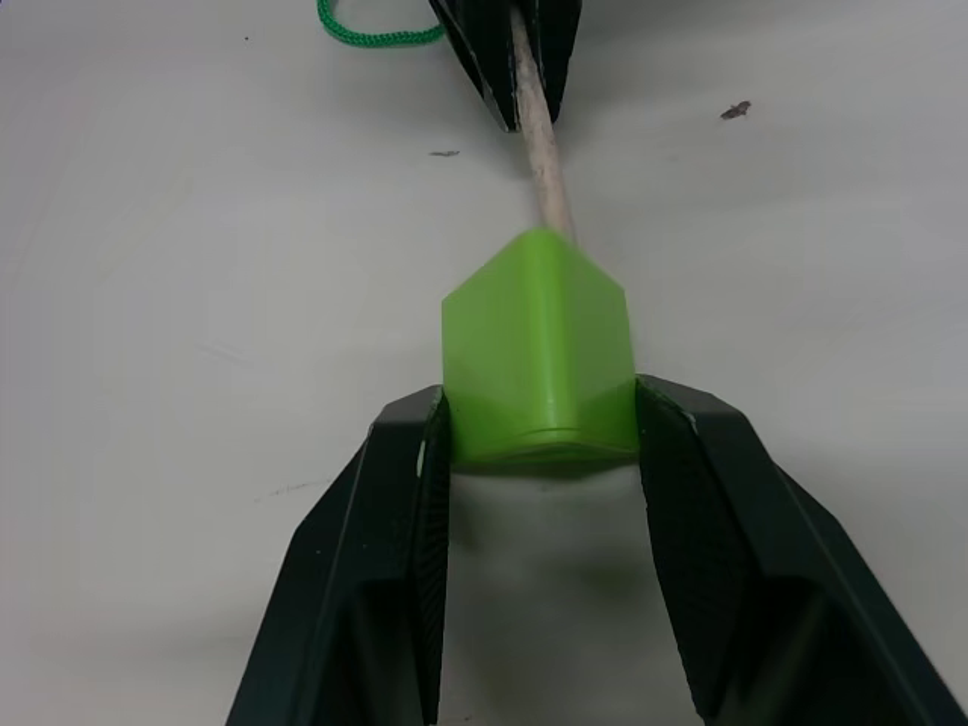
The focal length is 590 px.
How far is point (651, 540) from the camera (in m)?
0.084
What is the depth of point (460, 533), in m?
0.097
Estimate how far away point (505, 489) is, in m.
0.099
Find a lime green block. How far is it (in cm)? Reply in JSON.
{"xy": [539, 351], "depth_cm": 8.2}
